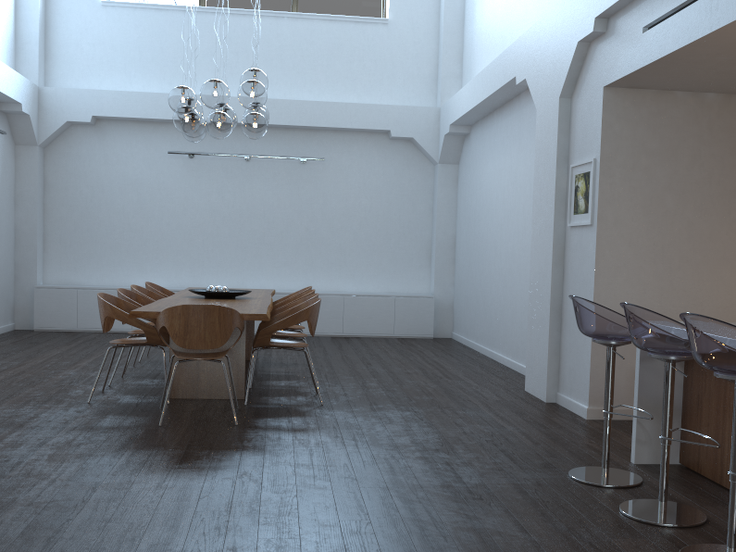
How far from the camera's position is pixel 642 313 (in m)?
3.77

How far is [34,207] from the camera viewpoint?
37.4 feet

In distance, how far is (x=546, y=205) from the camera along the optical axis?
705 centimetres

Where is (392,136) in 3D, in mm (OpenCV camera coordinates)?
(362, -2007, 11913)

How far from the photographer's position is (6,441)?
4.99 metres

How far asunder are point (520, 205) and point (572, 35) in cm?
256

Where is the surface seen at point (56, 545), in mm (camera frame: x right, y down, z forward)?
(-1257, 1083, 3282)

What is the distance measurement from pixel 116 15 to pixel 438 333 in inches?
254

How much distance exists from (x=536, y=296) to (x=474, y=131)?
4.40 metres

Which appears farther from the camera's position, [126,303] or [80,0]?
[80,0]

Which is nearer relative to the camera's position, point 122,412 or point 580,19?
point 122,412

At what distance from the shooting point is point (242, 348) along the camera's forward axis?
660 centimetres

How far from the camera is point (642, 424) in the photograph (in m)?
4.87

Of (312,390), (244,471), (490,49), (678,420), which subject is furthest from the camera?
(490,49)

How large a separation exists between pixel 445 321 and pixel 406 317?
63 centimetres

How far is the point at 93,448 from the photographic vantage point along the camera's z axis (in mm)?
4865

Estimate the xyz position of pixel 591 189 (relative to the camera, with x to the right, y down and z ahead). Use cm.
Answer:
(170, -66, 627)

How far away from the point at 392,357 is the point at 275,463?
506cm

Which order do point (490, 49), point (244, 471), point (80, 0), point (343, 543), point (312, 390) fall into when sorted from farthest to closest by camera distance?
point (80, 0), point (490, 49), point (312, 390), point (244, 471), point (343, 543)

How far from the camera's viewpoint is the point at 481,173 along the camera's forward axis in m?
10.6

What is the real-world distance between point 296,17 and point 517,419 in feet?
25.8

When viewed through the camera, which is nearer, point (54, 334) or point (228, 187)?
point (54, 334)

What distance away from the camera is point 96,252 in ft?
38.7
